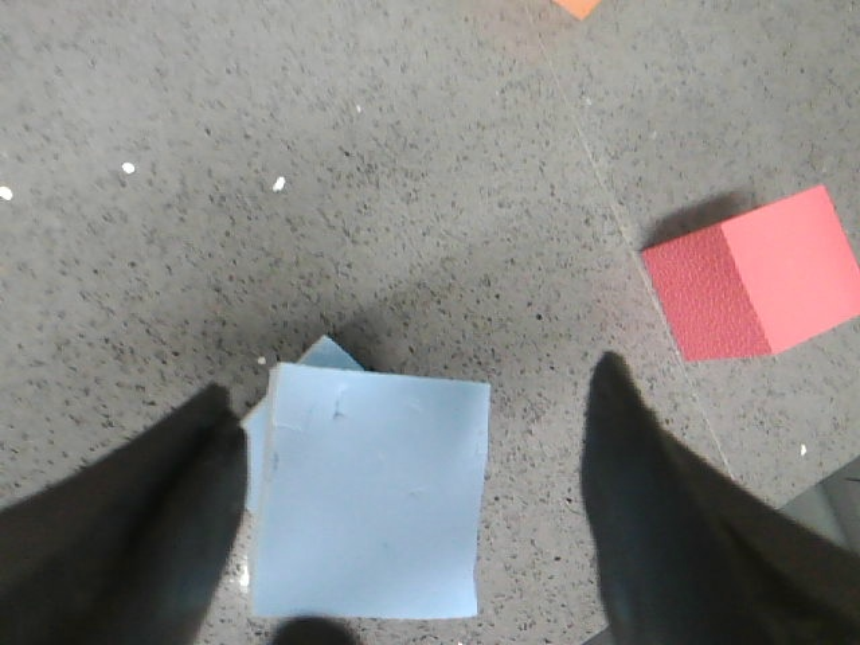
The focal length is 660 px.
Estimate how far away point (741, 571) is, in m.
0.070
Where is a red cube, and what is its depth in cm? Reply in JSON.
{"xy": [762, 281], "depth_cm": 28.3}
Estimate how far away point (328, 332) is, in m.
0.291
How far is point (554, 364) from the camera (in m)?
0.318
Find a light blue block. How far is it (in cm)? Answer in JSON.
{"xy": [368, 513], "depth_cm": 17.1}
